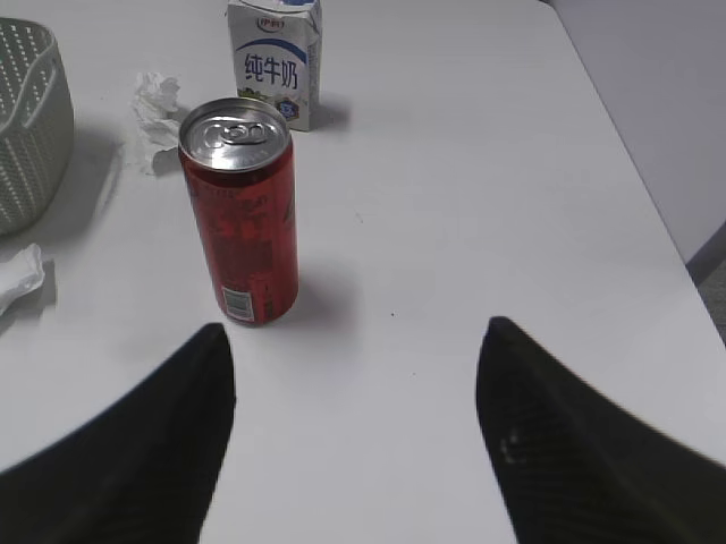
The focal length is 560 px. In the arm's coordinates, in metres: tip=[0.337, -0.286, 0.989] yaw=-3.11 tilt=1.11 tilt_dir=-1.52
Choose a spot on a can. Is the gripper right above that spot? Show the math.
Can: pixel (235, 141)
Going straight down, the gripper lands: below the image
Gap right in the image ≈ -0.056 m
Gap up in the image ≈ 0.145 m
Image right, in the arm's axes = (cos(yaw), sin(yaw)) = (cos(-3.11), sin(-3.11)) = (-1.000, -0.032)
Image up, in the arm's axes = (-sin(yaw), cos(yaw)) = (0.032, -1.000)
Move = gap right · image right + gap up · image up = -0.056 · (-1.000, -0.032) + 0.145 · (0.032, -1.000) = (0.061, -0.143) m
Target = tip + move = (0.337, -0.286) + (0.061, -0.143) = (0.398, -0.429) m
Distance to move = √(0.061² + (-0.143)²) = 0.155 m
Lined up (within 0.02 m)? 0.155 ≥ 0.02, so no
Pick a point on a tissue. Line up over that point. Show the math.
Tissue: pixel (154, 93)
Going straight down, the gripper lands: below the image
Gap right in the image ≈ -0.165 m
Gap up in the image ≈ 0.326 m
Image right, in the arm's axes = (cos(yaw), sin(yaw)) = (cos(-3.11), sin(-3.11)) = (-1.000, -0.032)
Image up, in the arm's axes = (-sin(yaw), cos(yaw)) = (0.032, -1.000)
Move = gap right · image right + gap up · image up = -0.165 · (-1.000, -0.032) + 0.326 · (0.032, -1.000) = (0.175, -0.321) m
Target = tip + move = (0.337, -0.286) + (0.175, -0.321) = (0.512, -0.607) m
Distance to move = √(0.175² + (-0.321)²) = 0.366 m
Lined up before the move (within 0.02 m)? 0.366 ≥ 0.02, so no
